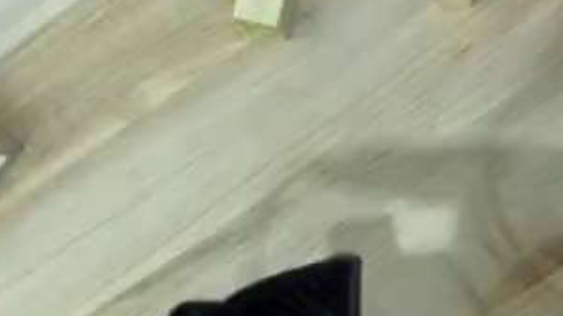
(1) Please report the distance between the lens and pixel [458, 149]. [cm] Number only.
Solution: 42.6
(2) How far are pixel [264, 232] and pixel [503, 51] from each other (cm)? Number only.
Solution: 19.1
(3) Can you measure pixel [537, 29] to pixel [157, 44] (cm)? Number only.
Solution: 24.9
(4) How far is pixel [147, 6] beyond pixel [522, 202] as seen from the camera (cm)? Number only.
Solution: 7.8
